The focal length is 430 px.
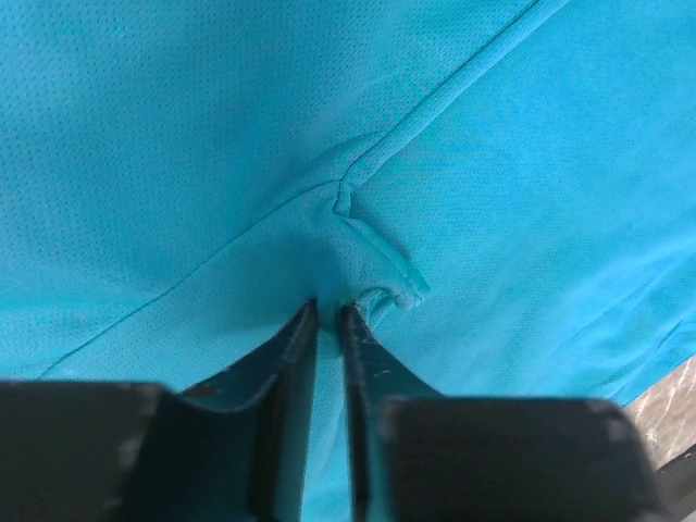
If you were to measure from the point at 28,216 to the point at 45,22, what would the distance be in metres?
0.048

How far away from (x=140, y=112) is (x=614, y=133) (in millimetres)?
172

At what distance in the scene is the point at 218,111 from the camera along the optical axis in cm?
11.6

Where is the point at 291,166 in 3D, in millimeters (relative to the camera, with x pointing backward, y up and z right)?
(-129, 29, -17)

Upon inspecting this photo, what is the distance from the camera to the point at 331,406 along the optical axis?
175 mm

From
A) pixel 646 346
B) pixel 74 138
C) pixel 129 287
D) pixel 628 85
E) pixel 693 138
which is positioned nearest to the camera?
pixel 74 138

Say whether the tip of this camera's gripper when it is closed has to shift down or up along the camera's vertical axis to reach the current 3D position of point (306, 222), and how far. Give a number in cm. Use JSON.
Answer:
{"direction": "up", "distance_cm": 3.1}

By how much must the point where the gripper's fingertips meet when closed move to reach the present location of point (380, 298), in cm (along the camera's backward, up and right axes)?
(-0.7, 0.5, 1.8)

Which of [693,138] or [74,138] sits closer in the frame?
[74,138]

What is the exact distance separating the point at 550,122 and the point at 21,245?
0.572 ft

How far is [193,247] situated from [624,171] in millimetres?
176

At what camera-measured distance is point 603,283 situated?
211mm

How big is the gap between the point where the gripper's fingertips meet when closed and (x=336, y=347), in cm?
1.5

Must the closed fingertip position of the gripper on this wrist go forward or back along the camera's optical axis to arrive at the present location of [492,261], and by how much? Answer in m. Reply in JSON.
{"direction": "forward", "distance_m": 0.029}

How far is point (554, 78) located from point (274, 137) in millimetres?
100

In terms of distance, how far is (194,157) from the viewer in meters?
0.119

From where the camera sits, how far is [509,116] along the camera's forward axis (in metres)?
0.148

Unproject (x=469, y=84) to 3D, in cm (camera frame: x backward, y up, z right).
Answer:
(-13.6, 5.8, 4.0)

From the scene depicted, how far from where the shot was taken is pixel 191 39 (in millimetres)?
107

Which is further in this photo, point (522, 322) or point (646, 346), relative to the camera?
point (646, 346)

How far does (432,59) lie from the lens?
129mm

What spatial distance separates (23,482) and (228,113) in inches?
4.13

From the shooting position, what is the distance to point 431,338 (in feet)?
0.615

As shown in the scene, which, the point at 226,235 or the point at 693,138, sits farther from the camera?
the point at 693,138

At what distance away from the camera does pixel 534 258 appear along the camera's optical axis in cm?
18.5

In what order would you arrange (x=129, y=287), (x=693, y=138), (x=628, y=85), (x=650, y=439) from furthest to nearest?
(x=650, y=439), (x=693, y=138), (x=628, y=85), (x=129, y=287)

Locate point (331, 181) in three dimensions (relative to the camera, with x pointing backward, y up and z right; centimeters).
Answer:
(-13.6, 2.6, -0.5)
